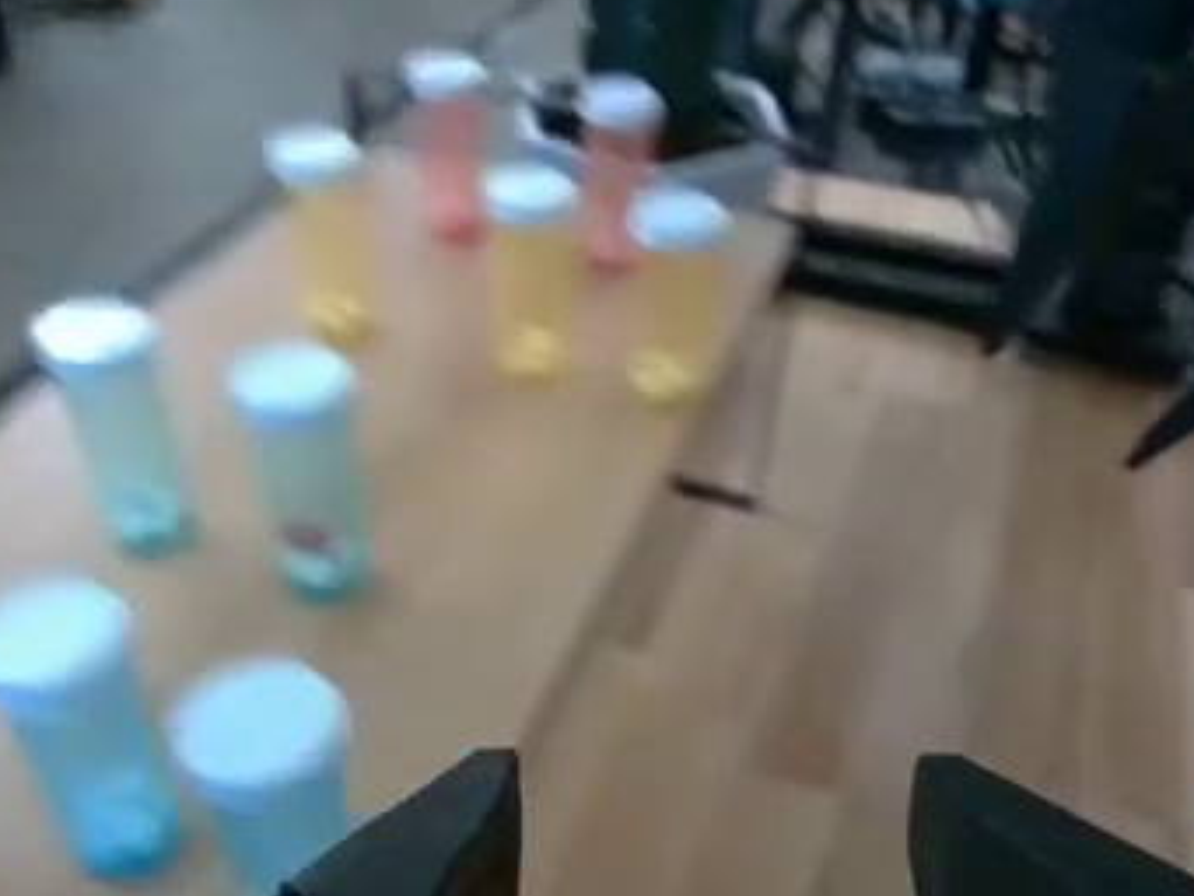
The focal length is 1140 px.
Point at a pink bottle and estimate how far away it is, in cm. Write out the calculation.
Location: (621, 110)
Edge pixels: (621, 75), (621, 267)
Size in the image = 267 - 75 = 192 px
True size ≈ 6.6 cm
Depth = focal length · true size / size in the image = 1140 · 6.6 / 192 = 39.2 cm
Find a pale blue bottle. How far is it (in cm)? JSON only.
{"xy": [47, 642], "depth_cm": 19.2}
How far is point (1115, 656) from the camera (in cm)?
49.6
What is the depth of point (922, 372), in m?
0.65
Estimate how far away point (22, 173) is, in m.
2.68
